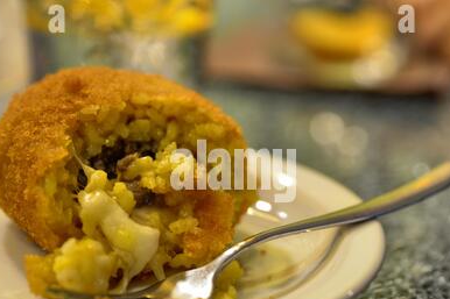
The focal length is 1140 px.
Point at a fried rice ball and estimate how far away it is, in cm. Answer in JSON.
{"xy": [110, 163], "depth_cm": 39.1}
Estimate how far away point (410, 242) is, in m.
0.466
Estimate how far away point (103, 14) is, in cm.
54.7
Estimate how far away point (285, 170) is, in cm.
44.8
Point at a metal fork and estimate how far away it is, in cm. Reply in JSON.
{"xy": [202, 280], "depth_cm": 35.8}
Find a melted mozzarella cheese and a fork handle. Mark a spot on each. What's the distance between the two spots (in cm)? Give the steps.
Melted mozzarella cheese: pixel (118, 230), depth ≈ 36.3 cm
Fork handle: pixel (357, 211), depth ≈ 39.9 cm
Offset across the image ≈ 8.0 cm
Depth offset = 39.9 − 36.3 = 3.6 cm
Distance = √(offset across the image² + depth offset²) = √(8.0² + 3.6²) = 8.8 cm
